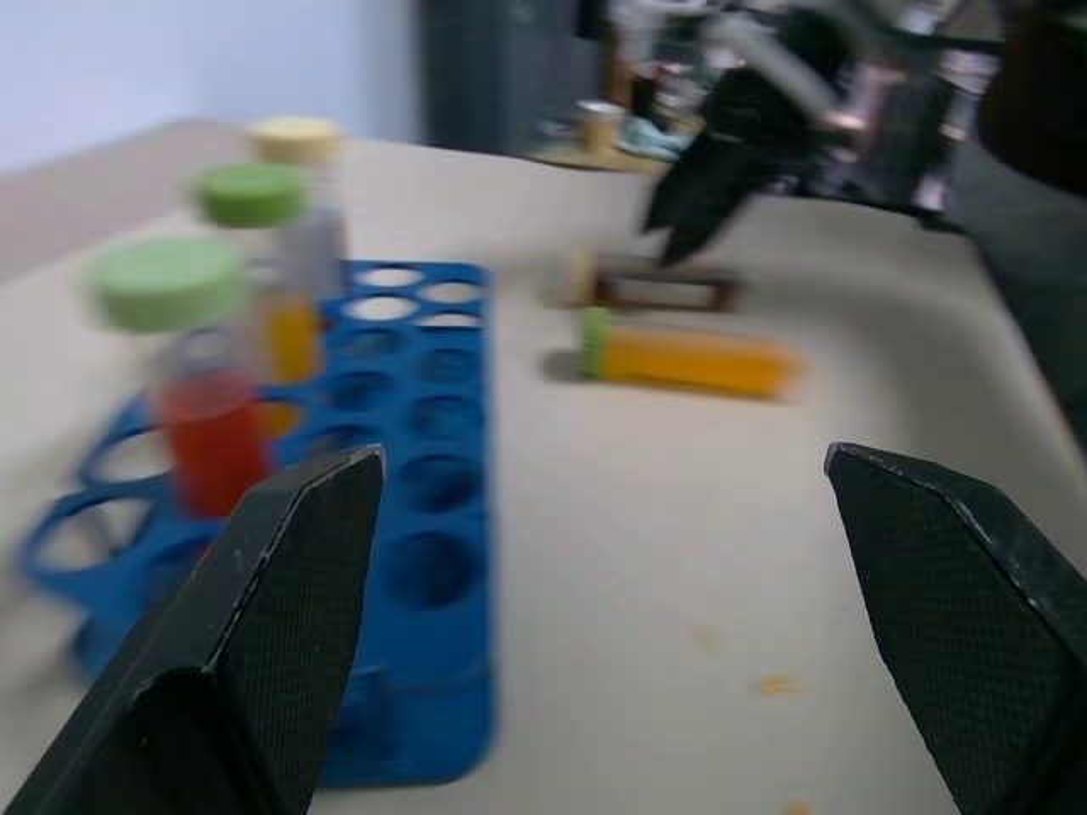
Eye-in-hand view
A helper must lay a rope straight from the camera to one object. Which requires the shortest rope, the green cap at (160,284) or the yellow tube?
the green cap
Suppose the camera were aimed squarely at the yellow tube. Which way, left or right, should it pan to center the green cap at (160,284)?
left
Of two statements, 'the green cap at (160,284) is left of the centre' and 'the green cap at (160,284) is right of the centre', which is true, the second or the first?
the first
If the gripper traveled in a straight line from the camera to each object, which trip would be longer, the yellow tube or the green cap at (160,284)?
the yellow tube
